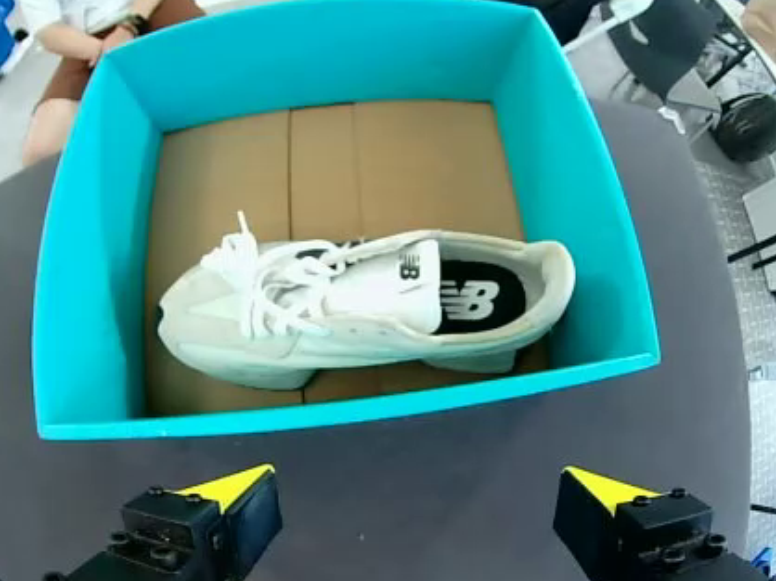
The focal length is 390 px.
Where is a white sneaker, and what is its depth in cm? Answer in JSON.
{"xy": [264, 316], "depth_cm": 22.0}
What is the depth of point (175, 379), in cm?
28.1
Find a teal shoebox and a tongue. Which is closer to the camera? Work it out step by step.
Teal shoebox: at (214, 69), depth ≈ 24.8 cm
Tongue: at (396, 284), depth ≈ 21.2 cm
Comparison: 21.2 < 24.8
Closer to the camera: tongue
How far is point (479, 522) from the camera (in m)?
0.305
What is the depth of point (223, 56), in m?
0.238
